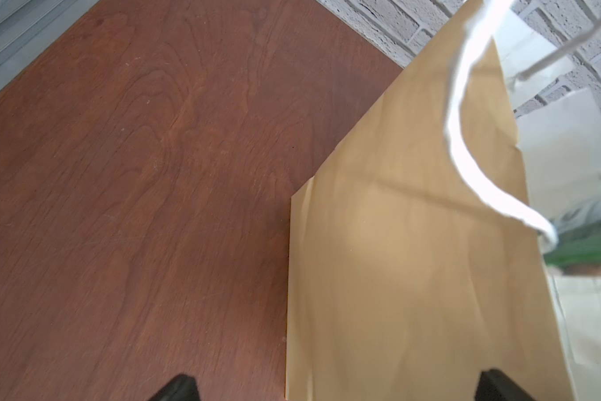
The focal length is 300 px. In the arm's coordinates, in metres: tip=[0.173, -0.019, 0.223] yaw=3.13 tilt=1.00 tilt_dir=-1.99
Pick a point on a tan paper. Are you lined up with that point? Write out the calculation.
Tan paper: pixel (418, 294)
Where the gripper would land if it went straight down: (213, 360)
Error right in the picture ≈ 0.069 m
Error up in the picture ≈ 0.035 m
Picture right, in the arm's axes = (cos(yaw), sin(yaw)) = (cos(3.13), sin(3.13)) = (-1.000, 0.012)
Picture up, in the arm's axes = (-sin(yaw), cos(yaw)) = (-0.012, -1.000)
Move = error right · picture right + error up · picture up = 0.069 · (-1.000, 0.012) + 0.035 · (-0.012, -1.000) = (-0.069, -0.034) m
Goal = tip + move = (0.173, -0.019) + (-0.069, -0.034) = (0.104, -0.053) m
Distance to move = √((-0.069)² + (-0.034)²) = 0.077 m
Lined up (within 0.02 m)? 0.077 ≥ 0.02, so no
